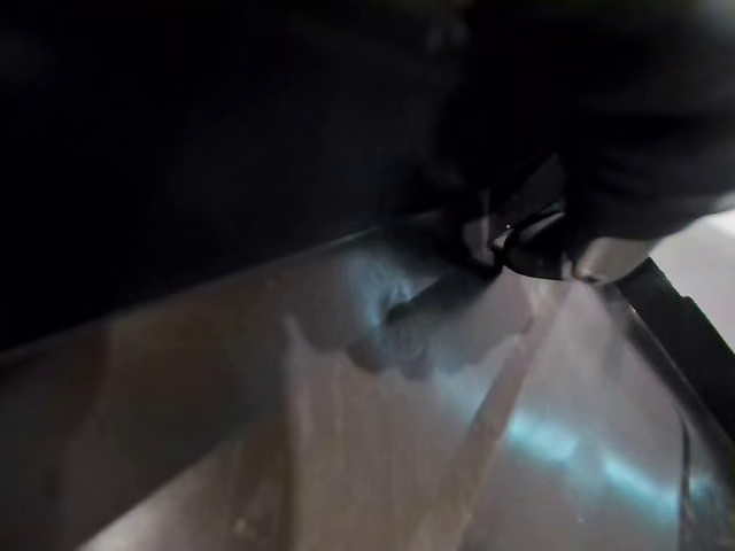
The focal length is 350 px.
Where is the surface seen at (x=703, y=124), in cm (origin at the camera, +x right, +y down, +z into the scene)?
(3.2, -1.6, 3.4)

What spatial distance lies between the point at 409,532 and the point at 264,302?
0.04m

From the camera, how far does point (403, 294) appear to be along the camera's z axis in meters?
0.06

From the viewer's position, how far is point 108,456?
31 mm

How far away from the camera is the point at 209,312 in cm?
4.1

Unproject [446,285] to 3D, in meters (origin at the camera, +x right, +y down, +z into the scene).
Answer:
(0.014, 0.000, 0.069)

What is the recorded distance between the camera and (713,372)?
148mm

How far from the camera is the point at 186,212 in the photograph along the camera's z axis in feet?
0.14

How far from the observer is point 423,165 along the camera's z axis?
0.207 ft

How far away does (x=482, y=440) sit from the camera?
0.06 metres

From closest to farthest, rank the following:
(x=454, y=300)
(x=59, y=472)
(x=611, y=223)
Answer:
(x=59, y=472) < (x=611, y=223) < (x=454, y=300)

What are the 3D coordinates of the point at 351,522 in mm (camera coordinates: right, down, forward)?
(-3, 29, 41)

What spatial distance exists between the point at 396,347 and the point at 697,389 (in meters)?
0.13

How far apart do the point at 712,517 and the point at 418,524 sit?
9.7 centimetres

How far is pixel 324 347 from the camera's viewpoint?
0.05 metres

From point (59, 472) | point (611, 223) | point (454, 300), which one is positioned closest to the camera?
point (59, 472)

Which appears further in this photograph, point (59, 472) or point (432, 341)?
point (432, 341)

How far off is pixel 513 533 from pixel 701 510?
0.07m

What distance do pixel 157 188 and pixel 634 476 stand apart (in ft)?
0.36

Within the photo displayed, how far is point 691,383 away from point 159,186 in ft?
0.53

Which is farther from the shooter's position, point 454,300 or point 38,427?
point 454,300

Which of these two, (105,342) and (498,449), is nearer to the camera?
(105,342)

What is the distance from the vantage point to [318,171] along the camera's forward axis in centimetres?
5.2
